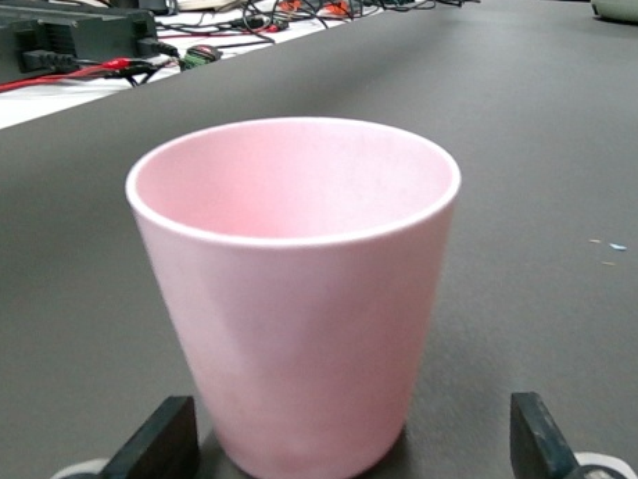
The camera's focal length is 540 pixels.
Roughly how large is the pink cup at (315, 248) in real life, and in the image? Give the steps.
Actual size ≈ 9.8 cm
Opposite edges: (270, 120), (387, 448)
Size in the image = √((387 - 270)² + (448 - 120)²) = 348 px
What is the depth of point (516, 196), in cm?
31.7
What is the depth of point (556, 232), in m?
0.278
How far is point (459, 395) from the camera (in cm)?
17.5
